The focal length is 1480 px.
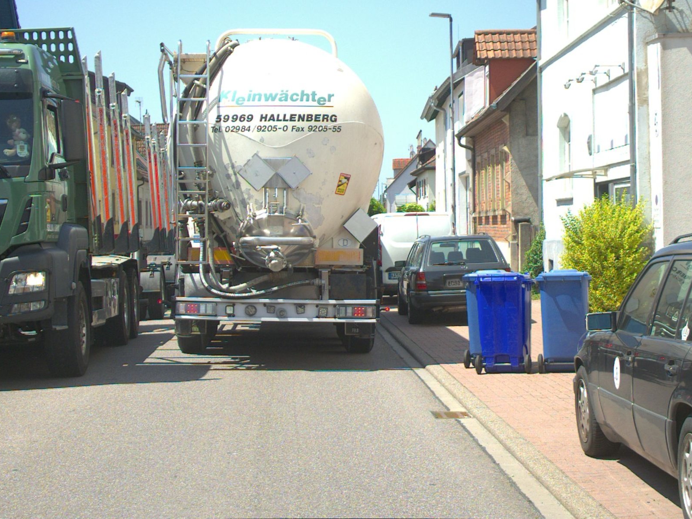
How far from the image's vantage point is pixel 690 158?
835 inches

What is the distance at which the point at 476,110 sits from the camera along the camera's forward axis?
162 feet

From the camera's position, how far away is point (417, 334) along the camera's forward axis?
861 inches

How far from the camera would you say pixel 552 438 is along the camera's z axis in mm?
10717

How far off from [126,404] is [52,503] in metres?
4.80

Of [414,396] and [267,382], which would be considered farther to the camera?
[267,382]

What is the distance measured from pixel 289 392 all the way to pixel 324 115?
3503 millimetres

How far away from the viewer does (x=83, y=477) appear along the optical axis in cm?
911

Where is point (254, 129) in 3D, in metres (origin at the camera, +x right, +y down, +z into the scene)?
(-1.00, -1.41, 16.19)

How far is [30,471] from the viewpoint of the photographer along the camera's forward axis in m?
9.39

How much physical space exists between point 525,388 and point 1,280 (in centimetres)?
547

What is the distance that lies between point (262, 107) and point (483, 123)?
26173mm

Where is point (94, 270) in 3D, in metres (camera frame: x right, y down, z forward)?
(-2.86, 0.13, 16.85)

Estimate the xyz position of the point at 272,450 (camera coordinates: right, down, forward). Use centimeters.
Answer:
(-51, 132, 1025)

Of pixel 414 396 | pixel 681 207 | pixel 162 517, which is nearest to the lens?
pixel 162 517

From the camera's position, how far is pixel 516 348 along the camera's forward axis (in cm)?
1558

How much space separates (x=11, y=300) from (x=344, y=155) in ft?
12.9

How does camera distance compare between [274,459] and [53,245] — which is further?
[53,245]

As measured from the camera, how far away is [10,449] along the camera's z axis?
1045 cm

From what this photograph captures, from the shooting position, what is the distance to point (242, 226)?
16395mm

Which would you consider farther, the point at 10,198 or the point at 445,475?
the point at 10,198

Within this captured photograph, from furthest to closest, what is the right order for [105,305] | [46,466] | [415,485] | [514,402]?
[105,305], [514,402], [46,466], [415,485]

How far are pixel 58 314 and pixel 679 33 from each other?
34.3 feet
